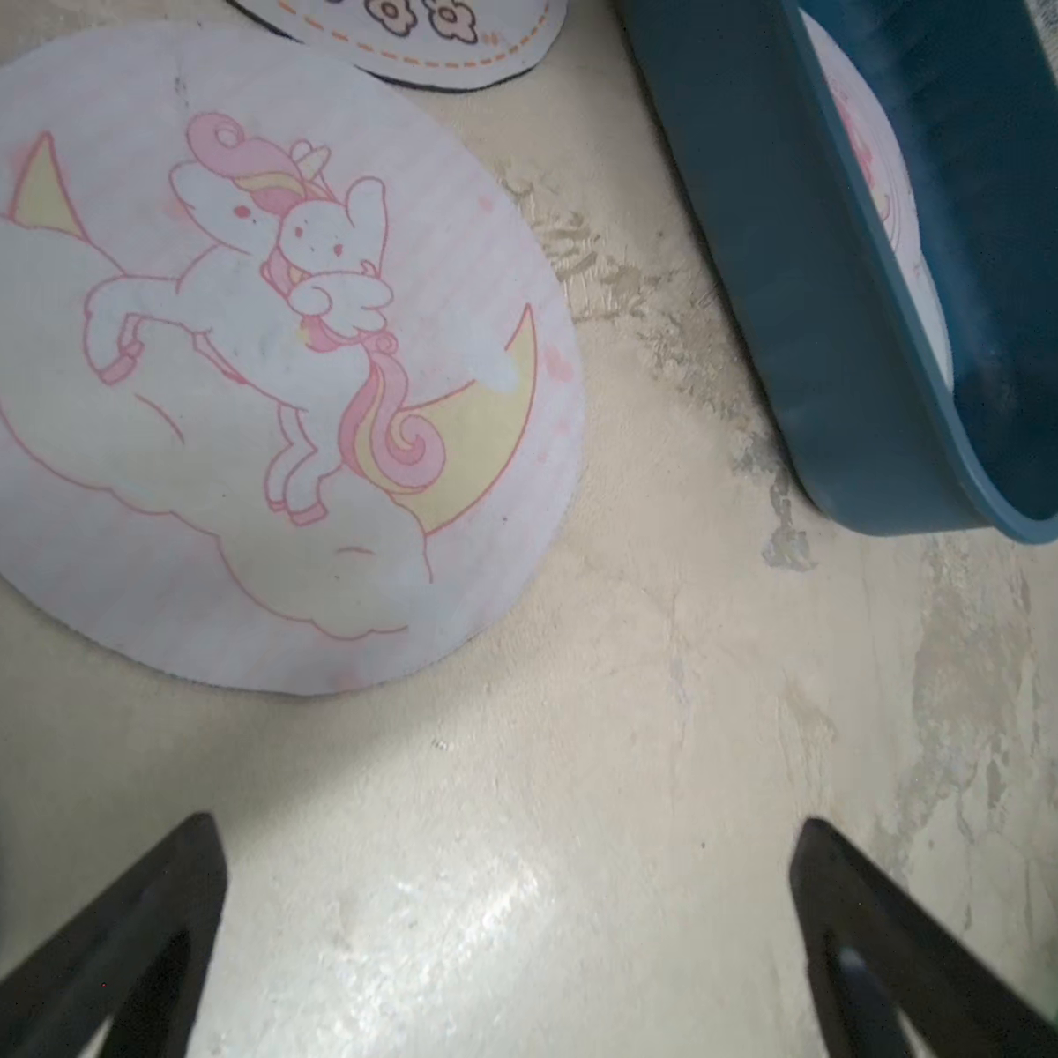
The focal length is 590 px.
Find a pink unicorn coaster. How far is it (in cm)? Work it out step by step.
Pixel: (224, 328)
Opposite edges: (75, 628), (383, 86)
Apparent size = √((383 − 75)² + (628 − 86)²) = 623 px
Real size ≈ 16.9 cm
Distance = focal length × real size / apparent size = 590 × 16.9 / 623 = 16.0 cm
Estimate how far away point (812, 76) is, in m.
0.191
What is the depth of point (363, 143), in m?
0.181
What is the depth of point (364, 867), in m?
0.145
